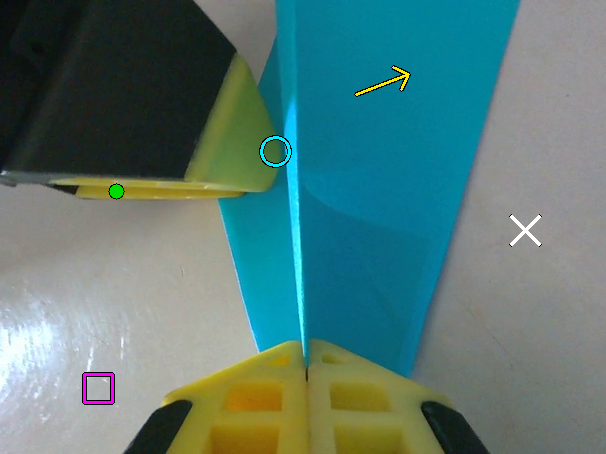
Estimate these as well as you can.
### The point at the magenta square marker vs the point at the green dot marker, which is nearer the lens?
The point at the green dot marker

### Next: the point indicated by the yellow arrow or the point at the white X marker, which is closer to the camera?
The point at the white X marker

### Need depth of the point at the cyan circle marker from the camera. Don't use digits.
Twelve centimetres

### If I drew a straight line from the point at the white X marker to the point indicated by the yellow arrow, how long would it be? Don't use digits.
Six centimetres

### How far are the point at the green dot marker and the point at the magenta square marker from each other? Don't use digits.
Ten centimetres

